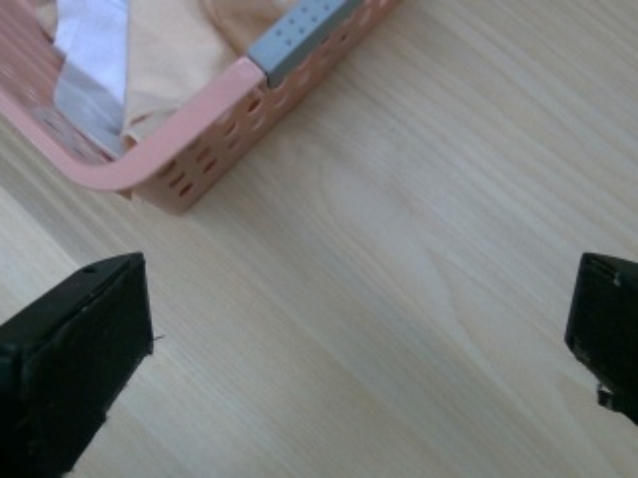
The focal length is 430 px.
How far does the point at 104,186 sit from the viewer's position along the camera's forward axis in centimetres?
13.0

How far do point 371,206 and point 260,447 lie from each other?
0.124m

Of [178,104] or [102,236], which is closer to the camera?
[178,104]

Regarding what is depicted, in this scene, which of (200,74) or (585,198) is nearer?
(200,74)

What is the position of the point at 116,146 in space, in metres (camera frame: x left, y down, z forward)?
(0.094, -0.043, 0.201)

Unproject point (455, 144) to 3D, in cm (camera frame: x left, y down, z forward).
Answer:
(-7.1, -4.9, 22.3)

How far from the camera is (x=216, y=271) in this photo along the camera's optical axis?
8.22 inches

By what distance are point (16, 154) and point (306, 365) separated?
0.585 feet

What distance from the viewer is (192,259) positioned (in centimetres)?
20.9

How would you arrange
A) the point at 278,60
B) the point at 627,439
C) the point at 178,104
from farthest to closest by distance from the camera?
the point at 627,439 → the point at 178,104 → the point at 278,60

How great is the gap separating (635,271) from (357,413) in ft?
0.489

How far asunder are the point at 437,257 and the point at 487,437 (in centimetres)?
8.6

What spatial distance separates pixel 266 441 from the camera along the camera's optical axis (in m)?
0.196

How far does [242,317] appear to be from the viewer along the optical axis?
20.5cm

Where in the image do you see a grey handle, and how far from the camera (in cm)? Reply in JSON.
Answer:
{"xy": [306, 30], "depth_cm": 14.1}

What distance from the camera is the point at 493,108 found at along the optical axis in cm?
22.8

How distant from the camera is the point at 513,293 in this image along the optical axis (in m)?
0.211

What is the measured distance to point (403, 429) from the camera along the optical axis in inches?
7.81
